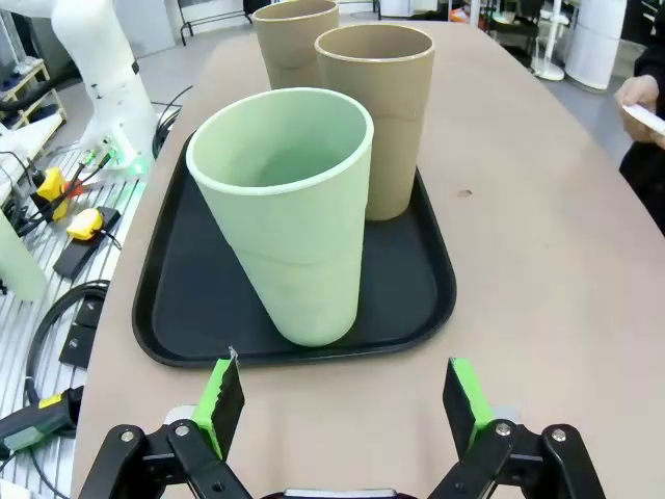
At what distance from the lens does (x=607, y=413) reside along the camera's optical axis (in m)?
0.216

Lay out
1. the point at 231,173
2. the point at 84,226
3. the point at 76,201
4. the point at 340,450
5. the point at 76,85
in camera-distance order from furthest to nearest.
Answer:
the point at 76,85, the point at 76,201, the point at 84,226, the point at 340,450, the point at 231,173

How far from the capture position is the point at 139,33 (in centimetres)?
292.8

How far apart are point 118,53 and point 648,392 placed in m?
0.855

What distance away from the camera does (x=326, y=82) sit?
9.46 inches

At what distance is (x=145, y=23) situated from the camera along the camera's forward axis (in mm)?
2860

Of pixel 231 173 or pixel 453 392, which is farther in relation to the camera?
pixel 231 173

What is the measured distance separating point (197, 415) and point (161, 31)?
408.9cm

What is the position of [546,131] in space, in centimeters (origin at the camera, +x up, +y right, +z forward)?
(17.6, 28.2, 42.7)

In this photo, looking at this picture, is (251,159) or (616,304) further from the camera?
(616,304)

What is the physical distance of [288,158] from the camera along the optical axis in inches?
8.54

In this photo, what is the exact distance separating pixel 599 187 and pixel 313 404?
0.391 metres

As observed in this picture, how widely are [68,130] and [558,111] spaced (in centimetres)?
325.9

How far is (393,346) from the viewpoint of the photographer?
0.834 feet

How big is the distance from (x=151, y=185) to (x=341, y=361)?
0.310 m

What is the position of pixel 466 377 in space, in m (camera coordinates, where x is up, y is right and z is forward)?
(-0.038, 0.044, 0.118)

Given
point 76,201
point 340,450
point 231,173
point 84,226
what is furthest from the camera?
point 76,201

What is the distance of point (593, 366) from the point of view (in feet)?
0.787

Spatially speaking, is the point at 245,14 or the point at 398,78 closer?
the point at 398,78

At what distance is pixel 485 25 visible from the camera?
86.20 inches

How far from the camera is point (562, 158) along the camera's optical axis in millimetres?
393

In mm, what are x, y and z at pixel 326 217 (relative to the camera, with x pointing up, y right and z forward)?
(19, -3, 157)

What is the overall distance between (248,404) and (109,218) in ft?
1.609
